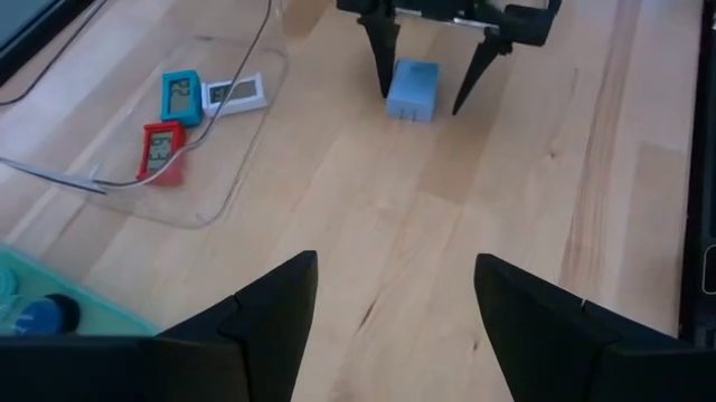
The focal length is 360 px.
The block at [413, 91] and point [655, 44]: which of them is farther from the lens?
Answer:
Point [655, 44].
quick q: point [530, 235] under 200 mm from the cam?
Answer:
No.
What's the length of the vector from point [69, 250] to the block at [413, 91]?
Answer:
Around 354 mm.
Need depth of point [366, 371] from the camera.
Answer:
Around 279 mm.
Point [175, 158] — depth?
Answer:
Around 349 mm.
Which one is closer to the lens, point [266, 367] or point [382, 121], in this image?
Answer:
Point [266, 367].
